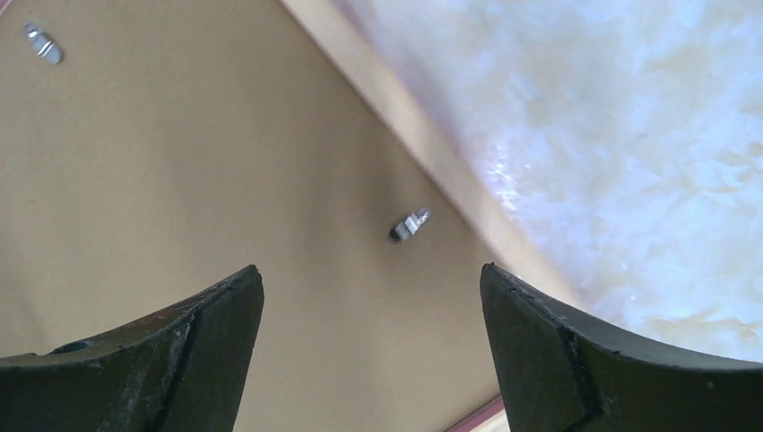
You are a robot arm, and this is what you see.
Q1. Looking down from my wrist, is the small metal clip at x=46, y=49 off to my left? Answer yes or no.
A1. Yes.

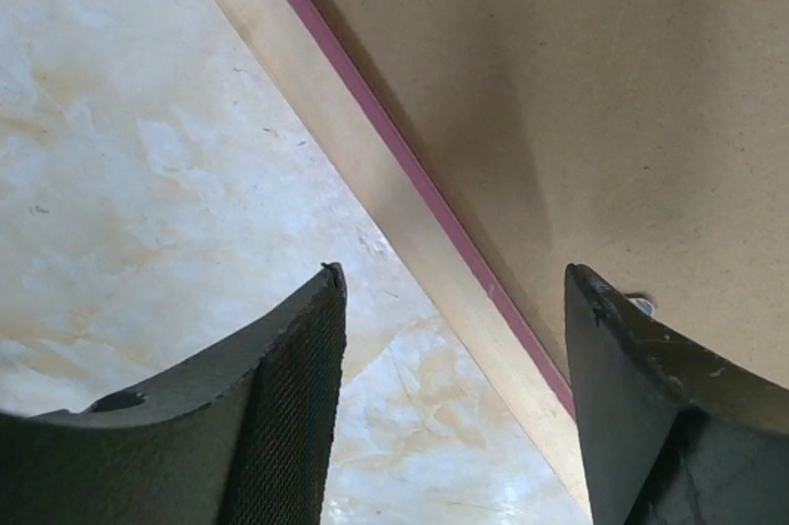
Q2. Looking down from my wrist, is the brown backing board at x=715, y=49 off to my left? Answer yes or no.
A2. No.

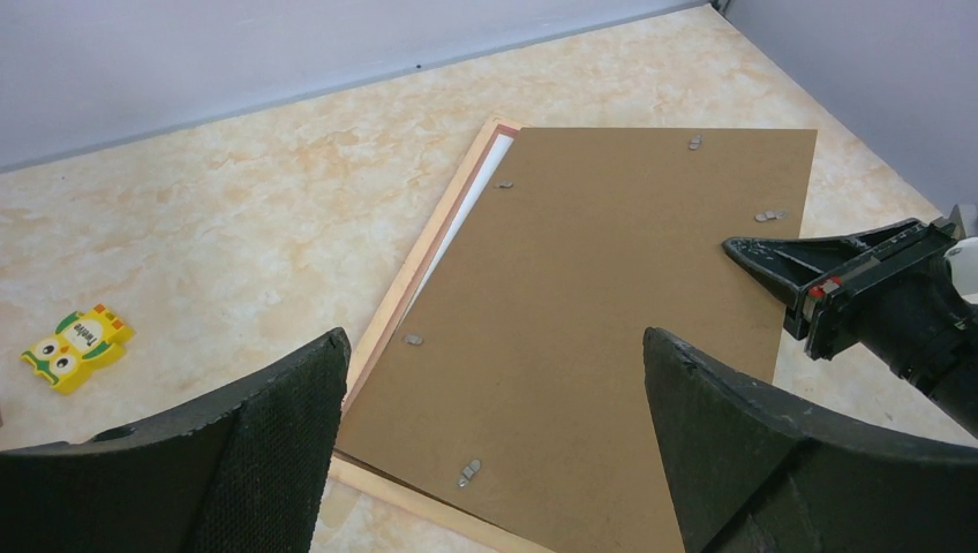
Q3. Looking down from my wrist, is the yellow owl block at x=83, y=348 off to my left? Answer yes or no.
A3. Yes.

